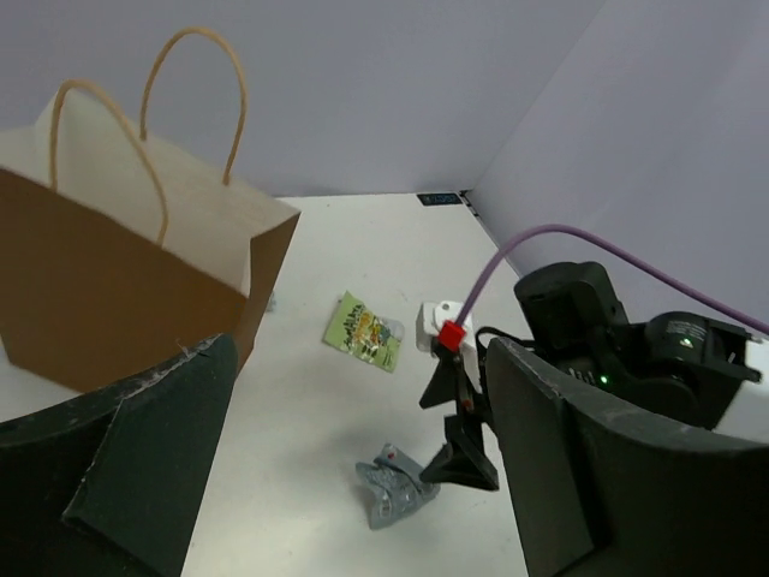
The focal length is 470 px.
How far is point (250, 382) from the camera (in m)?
0.565
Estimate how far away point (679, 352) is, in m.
0.332
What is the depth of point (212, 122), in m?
0.630
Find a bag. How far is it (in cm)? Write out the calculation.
Pixel: (365, 331)
Opposite edges: (330, 315), (400, 346)
Size in the image = √((400 − 330)² + (346 − 315)²) = 77 px
Physical size ≈ 11.0 cm
Distance from the camera = focal length × physical size ÷ size in the image = 470 × 11.0 ÷ 77 = 67.1 cm
